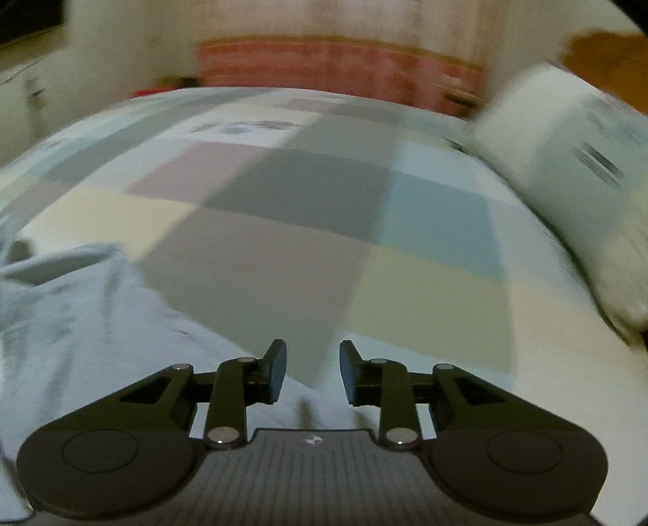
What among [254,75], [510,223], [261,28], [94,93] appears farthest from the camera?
[254,75]

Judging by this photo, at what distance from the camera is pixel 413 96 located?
1.612 m

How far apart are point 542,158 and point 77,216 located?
0.752 metres

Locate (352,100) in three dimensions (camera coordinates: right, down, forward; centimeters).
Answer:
(12.3, -63.4, 93.6)

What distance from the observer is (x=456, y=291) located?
10.95 inches

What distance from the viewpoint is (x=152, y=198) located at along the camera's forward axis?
0.376m

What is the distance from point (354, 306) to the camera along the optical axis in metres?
0.260

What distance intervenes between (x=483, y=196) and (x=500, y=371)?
0.334 metres

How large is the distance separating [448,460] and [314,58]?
217.3cm

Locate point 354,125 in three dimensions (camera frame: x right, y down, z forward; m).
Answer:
(0.089, -0.368, 0.658)

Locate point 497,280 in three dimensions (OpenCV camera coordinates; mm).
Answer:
(199, 2, 293)

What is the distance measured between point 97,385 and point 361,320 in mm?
218

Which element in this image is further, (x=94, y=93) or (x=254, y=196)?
(x=94, y=93)

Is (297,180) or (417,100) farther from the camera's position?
(417,100)

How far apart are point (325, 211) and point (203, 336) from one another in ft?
0.700

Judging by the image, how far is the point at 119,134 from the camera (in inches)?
24.56

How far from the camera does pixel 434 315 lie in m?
0.255

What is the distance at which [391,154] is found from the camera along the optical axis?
1.726 ft

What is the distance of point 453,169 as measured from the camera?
1.661ft

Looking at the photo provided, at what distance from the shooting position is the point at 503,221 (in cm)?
38.5

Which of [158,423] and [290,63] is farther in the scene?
[290,63]

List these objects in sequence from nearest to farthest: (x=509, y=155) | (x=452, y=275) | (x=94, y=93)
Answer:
(x=452, y=275) → (x=509, y=155) → (x=94, y=93)

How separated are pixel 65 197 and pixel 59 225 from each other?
4.14 inches
